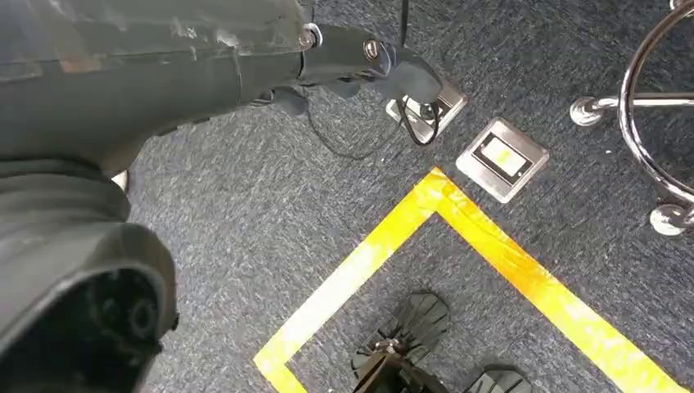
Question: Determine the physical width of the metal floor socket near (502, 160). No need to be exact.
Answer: 0.12 m.

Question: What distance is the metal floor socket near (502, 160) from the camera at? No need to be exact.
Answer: 0.63 m.

